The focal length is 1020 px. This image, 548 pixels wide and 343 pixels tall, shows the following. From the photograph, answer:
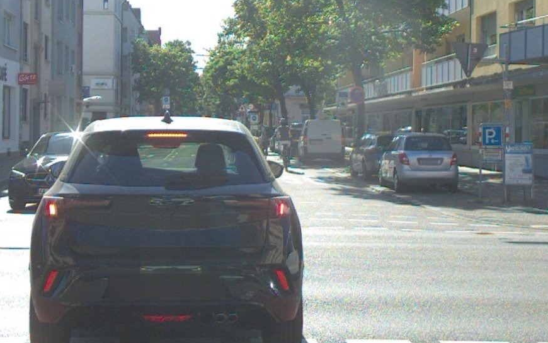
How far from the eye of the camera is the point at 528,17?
35.2 m

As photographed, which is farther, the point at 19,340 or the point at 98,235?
the point at 19,340

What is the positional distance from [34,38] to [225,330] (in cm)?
4137

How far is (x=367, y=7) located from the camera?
37396 mm

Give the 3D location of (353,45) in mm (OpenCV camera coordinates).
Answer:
(2961, -4489, 38002)

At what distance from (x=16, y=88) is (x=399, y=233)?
30.4 meters

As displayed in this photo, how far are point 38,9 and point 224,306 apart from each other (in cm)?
4469

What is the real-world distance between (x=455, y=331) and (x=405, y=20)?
95.4 feet

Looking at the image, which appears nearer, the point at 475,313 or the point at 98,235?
the point at 98,235

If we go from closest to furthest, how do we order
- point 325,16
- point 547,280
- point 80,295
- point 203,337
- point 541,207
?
point 80,295 < point 203,337 < point 547,280 < point 541,207 < point 325,16

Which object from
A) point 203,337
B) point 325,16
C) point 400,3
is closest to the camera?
point 203,337

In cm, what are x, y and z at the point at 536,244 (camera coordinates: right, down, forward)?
(342, 91, 1358)

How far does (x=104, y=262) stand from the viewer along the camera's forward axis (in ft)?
20.3

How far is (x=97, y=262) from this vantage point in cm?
612

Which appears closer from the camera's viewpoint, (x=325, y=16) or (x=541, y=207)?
(x=541, y=207)

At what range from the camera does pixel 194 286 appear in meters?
6.22

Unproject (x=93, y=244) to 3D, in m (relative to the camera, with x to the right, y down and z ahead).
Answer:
(-1.11, 0.43, 6.22)

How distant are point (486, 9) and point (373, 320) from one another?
32172mm

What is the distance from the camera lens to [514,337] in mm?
7586

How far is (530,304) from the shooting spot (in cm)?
892

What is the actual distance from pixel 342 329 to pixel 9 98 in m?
36.7

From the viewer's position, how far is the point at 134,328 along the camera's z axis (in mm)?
7511

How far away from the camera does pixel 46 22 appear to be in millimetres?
50945
